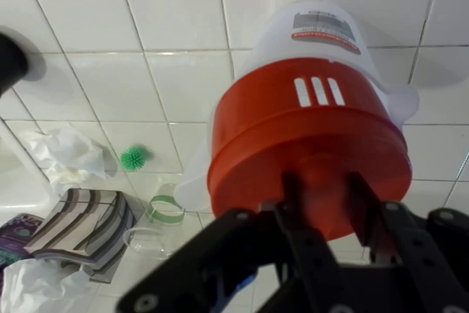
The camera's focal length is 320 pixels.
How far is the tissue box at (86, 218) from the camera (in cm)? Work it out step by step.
True span ≈ 13.3 cm
Opposite edges: (70, 261), (97, 190)
Span in the image = √((97 - 70)² + (261 - 190)²) = 76 px
Depth = focal length × true span / span in the image = 320 × 13.3 / 76 = 56.0 cm
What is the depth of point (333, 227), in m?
0.170
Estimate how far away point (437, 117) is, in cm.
43.1
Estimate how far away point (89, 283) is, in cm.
55.1
